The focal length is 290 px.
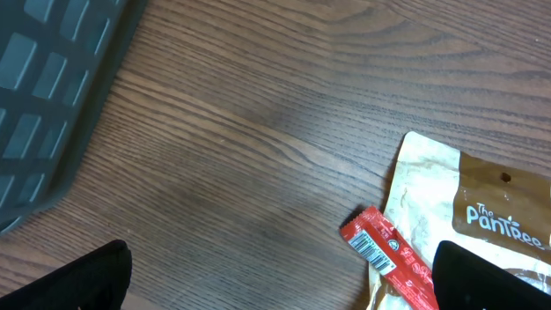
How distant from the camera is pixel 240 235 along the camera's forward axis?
221mm

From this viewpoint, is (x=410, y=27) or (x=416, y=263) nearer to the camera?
(x=416, y=263)

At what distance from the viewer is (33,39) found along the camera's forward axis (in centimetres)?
13.6

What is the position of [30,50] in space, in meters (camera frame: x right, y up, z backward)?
(-0.118, 0.050, -0.137)

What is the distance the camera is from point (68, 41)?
0.16 metres

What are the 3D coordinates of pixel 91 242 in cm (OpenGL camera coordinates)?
(-14.5, -6.9, -22.5)

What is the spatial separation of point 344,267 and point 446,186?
0.10 metres

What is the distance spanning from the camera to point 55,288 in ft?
0.20

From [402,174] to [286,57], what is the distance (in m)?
0.13

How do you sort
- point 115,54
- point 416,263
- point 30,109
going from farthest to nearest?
point 115,54 > point 416,263 > point 30,109

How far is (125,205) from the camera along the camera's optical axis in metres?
0.23

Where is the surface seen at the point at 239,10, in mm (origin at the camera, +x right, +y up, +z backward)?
(-29, 118, -232)

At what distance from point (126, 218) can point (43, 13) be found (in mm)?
147

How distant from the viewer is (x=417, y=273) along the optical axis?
192 millimetres

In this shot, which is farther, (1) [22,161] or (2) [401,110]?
(2) [401,110]

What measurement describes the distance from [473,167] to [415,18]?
0.13 m

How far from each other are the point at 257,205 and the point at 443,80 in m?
0.18

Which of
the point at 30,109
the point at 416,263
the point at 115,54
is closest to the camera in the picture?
the point at 30,109

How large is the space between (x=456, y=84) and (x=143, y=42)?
25.4 cm

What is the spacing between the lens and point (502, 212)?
197mm

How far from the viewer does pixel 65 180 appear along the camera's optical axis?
219mm

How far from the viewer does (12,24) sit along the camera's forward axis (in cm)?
12.5

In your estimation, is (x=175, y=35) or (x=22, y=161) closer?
(x=22, y=161)
